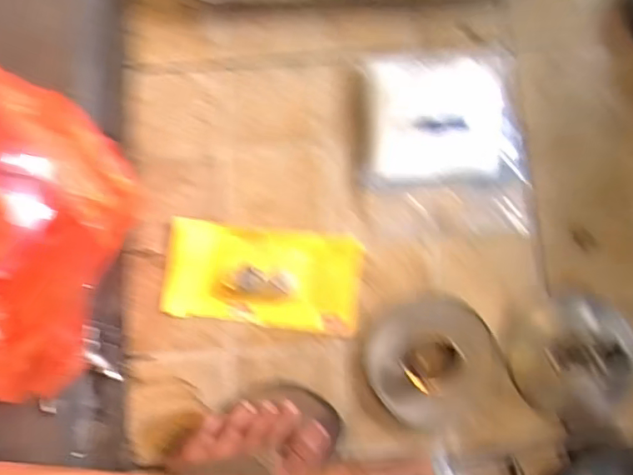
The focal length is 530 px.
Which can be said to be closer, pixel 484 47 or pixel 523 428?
pixel 523 428

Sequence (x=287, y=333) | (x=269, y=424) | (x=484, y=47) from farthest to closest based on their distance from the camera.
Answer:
(x=484, y=47) > (x=287, y=333) > (x=269, y=424)

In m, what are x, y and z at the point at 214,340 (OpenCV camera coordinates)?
(-0.097, 0.098, 0.510)

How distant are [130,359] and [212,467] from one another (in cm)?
13.3

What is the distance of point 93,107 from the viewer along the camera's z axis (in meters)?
0.56

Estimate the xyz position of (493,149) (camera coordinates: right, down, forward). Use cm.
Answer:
(17.0, -8.4, 51.3)

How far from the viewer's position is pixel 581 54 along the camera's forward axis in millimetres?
596

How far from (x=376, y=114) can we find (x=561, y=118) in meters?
0.19

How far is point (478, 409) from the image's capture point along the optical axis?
484mm

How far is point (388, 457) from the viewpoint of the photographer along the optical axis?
0.38 metres

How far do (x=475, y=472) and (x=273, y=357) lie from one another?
0.21m

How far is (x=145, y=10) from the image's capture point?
0.58 metres

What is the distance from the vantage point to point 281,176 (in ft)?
1.79

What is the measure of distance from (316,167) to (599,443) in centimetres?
36.6

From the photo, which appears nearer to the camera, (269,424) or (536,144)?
(269,424)

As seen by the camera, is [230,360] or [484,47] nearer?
[230,360]

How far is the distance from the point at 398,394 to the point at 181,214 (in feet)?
0.89

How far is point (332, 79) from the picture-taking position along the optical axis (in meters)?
0.56

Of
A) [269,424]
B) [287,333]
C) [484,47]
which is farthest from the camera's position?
[484,47]

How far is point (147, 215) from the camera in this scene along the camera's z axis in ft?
1.75

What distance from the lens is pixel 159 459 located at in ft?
1.59

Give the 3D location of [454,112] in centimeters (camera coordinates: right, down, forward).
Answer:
(13.2, -12.0, 51.4)

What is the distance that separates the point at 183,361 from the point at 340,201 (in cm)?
21.6
